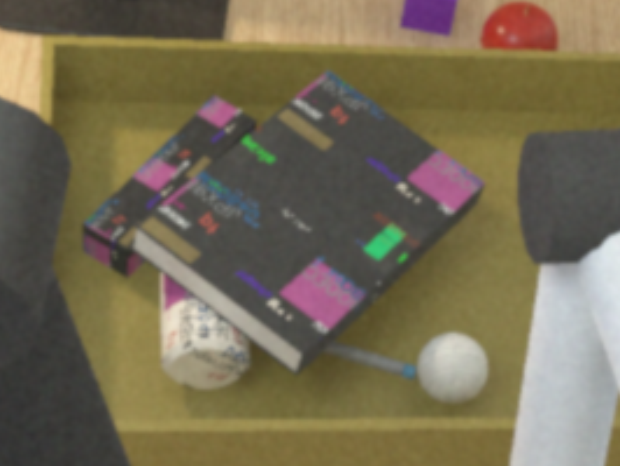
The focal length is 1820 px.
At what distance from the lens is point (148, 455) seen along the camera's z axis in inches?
54.22

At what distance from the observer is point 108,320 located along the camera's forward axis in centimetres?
149.6

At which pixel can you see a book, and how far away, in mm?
(308,220), 1463 mm

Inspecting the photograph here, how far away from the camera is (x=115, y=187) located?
62.32 inches

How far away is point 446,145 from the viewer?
164.7 centimetres

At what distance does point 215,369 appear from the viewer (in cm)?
143.5

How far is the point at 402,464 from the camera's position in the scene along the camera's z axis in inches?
55.57

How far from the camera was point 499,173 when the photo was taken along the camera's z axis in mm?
1632

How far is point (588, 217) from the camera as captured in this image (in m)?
0.952
